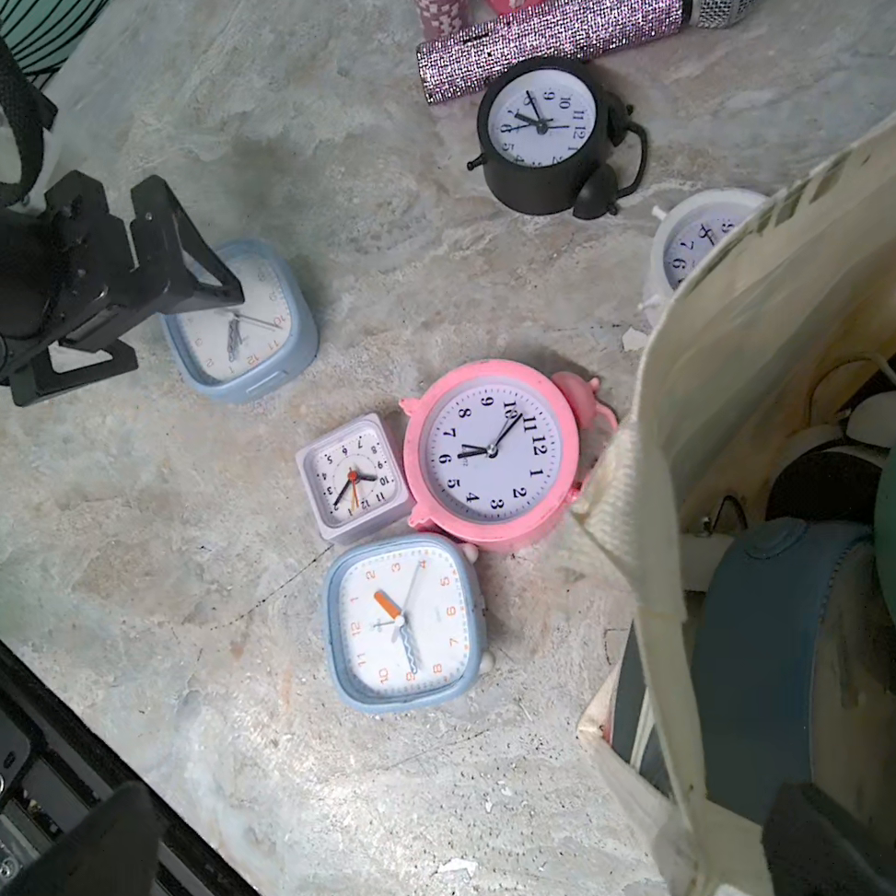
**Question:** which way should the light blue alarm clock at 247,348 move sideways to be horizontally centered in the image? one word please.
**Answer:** right

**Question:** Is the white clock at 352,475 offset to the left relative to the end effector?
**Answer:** yes

